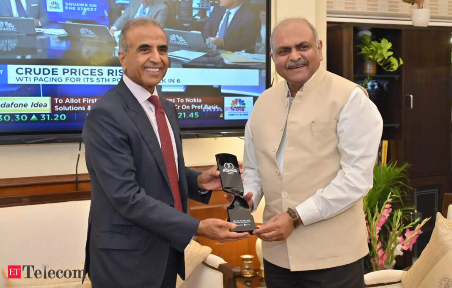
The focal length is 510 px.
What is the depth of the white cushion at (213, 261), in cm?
270.1
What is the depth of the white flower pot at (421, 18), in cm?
443.0
